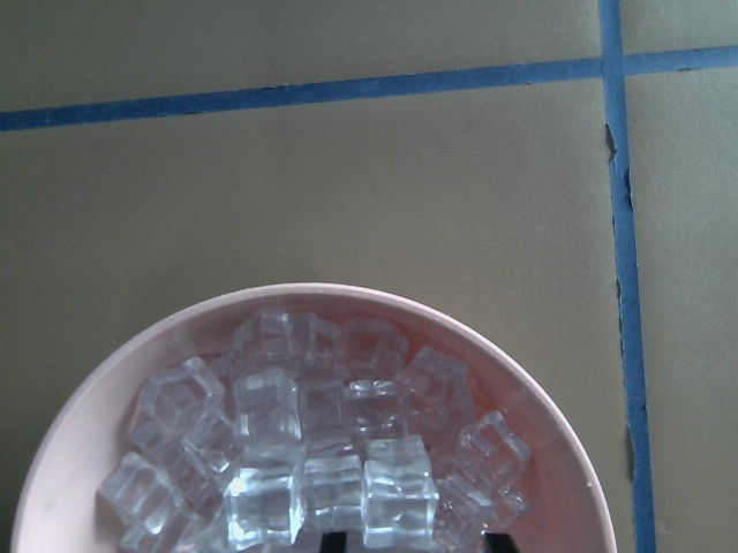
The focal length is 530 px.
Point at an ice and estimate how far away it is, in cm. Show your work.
Pixel: (370, 346)
Opposite edges: (334, 350), (407, 350)
Size in the image = 407 - 334 = 73 px
True size ≈ 3.0 cm
Distance from the camera = focal length × true size / size in the image = 530 × 3.0 / 73 = 21.8 cm
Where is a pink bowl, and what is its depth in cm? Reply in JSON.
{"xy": [60, 519], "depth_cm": 19.7}
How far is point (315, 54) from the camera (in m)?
0.273
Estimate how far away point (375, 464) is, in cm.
20.2
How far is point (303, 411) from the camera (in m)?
0.219
